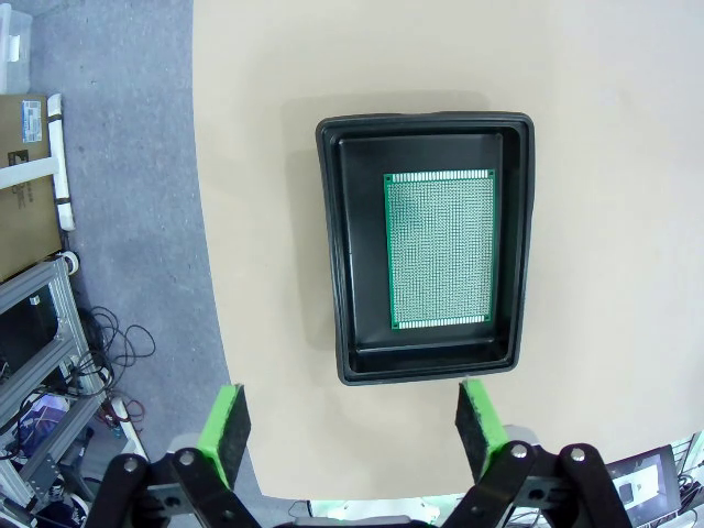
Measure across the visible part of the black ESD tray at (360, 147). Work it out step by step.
True span ≈ 13.4 cm
Edge pixels: (330, 252), (529, 237)
Span in pixels = √((529 - 330)² + (252 - 237)²) = 200 px
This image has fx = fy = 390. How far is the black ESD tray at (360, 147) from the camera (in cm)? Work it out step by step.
Depth = focal length · true span / span in pixels = 390 · 13.4 / 200 = 26.1 cm
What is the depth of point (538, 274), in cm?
28.9
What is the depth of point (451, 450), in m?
0.355
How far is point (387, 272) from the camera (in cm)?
28.8
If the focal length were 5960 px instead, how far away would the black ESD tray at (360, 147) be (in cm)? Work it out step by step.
Depth = focal length · true span / span in pixels = 5960 · 13.4 / 200 = 399.3 cm
